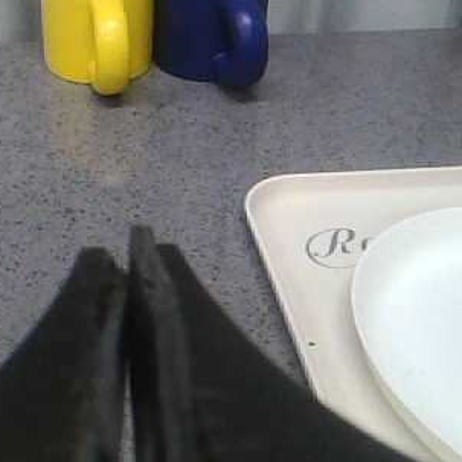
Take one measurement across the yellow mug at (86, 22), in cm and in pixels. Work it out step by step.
True size ≈ 8.3 cm
Endpoints: (43, 22), (151, 22)
Size in the image = 151 - 43 = 108 px
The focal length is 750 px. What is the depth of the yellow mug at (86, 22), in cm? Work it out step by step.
Depth = focal length * true size / size in the image = 750 * 8.3 / 108 = 57.6 cm
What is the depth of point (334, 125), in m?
0.521
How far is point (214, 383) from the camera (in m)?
0.076
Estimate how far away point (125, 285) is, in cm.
11.3
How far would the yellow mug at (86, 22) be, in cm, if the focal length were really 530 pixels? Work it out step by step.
Depth = focal length * true size / size in the image = 530 * 8.3 / 108 = 40.7 cm
